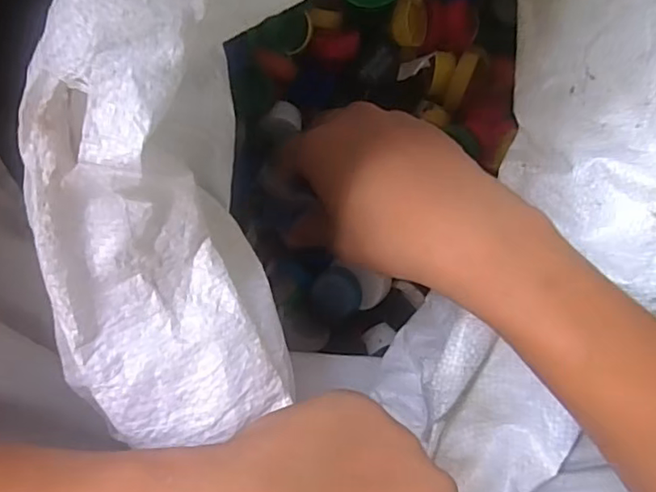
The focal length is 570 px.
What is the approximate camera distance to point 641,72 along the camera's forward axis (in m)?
0.28

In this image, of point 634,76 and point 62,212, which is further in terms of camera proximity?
point 634,76

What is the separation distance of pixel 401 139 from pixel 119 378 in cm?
15.1

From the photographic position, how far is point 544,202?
0.29 m

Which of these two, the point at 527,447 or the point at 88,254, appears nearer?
the point at 88,254

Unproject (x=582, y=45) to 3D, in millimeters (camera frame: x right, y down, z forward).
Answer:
(135, -106, 308)

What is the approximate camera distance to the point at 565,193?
0.910ft

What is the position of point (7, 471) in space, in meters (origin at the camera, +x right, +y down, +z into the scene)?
(-0.087, 0.061, 0.152)

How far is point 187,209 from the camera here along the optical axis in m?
0.18

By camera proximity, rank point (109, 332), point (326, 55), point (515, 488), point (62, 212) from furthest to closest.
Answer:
point (326, 55) → point (515, 488) → point (109, 332) → point (62, 212)

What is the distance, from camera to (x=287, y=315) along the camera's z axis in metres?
0.34

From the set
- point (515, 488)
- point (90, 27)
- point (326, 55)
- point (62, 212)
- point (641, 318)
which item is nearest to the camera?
point (90, 27)

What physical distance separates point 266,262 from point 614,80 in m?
0.21

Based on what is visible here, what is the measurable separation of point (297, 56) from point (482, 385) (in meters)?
0.23

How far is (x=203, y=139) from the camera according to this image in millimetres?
202

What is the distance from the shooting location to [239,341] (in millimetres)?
190

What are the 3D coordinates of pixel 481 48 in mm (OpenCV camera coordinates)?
(105, -136, 397)

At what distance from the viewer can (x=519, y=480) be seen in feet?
0.85

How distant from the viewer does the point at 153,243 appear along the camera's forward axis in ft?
0.58

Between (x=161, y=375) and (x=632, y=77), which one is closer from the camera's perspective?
(x=161, y=375)

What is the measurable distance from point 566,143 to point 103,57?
228mm

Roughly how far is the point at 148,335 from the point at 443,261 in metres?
0.12

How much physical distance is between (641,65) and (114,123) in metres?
0.25
